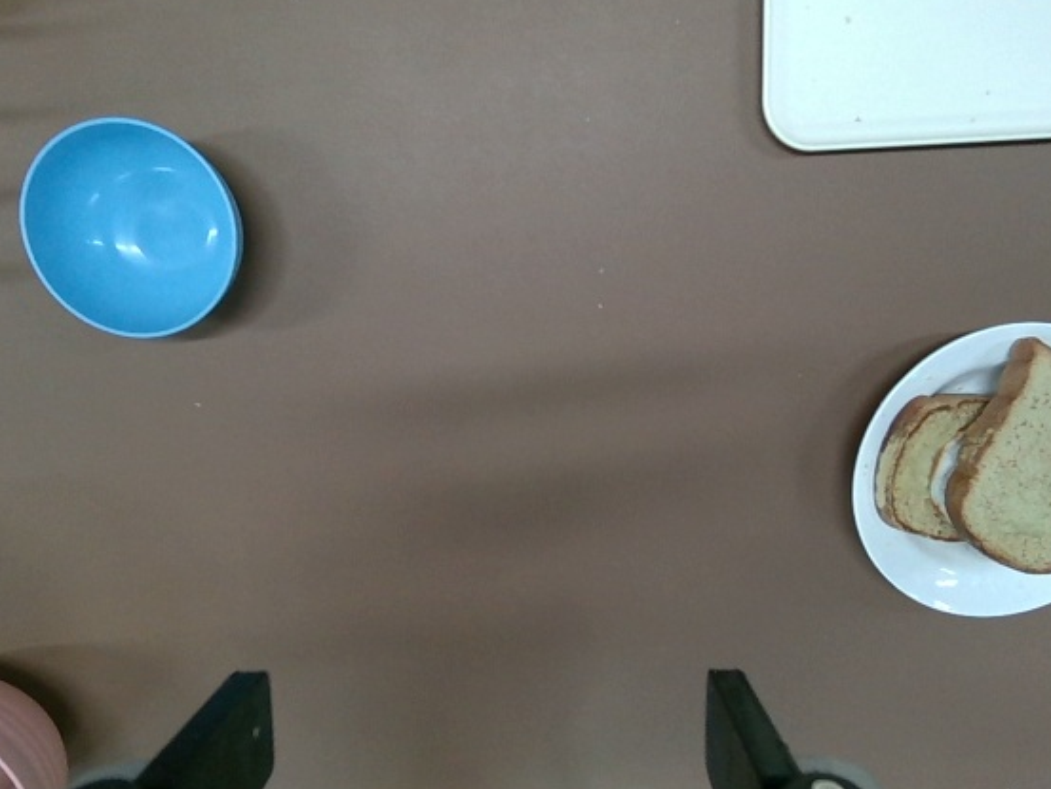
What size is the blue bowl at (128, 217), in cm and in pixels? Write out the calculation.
Physical size ≈ 13.1 cm
Edge pixels: (57, 298), (199, 156)
Size in the image = √((199 − 57)² + (298 − 156)²) = 201 px
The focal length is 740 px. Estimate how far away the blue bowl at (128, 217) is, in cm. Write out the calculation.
Depth = focal length × physical size ÷ size in the image = 740 × 13.1 ÷ 201 = 48.2 cm
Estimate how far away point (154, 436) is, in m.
0.55
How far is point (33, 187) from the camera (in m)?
0.46
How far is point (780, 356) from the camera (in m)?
0.53
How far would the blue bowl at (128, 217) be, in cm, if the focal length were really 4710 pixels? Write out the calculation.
Depth = focal length × physical size ÷ size in the image = 4710 × 13.1 ÷ 201 = 307.0 cm
